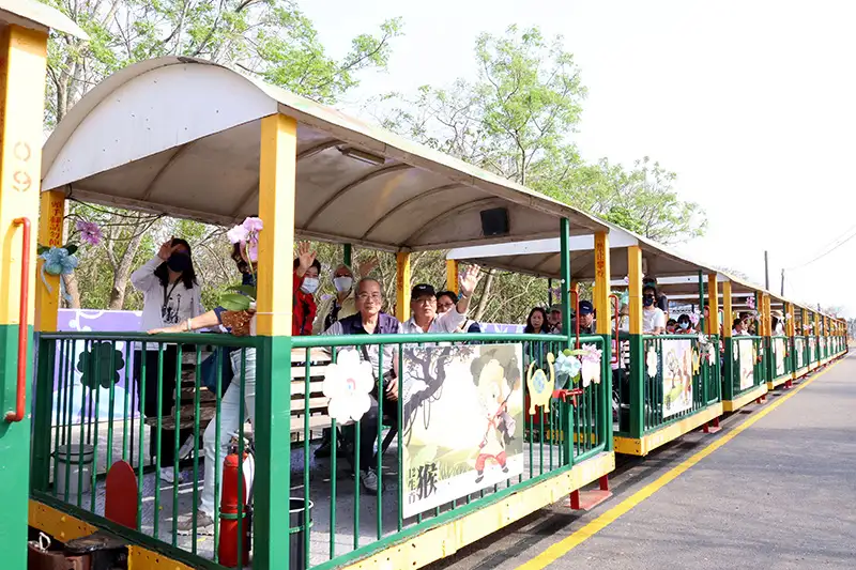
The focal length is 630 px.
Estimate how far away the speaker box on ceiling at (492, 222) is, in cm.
573.8
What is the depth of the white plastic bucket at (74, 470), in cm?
371.3
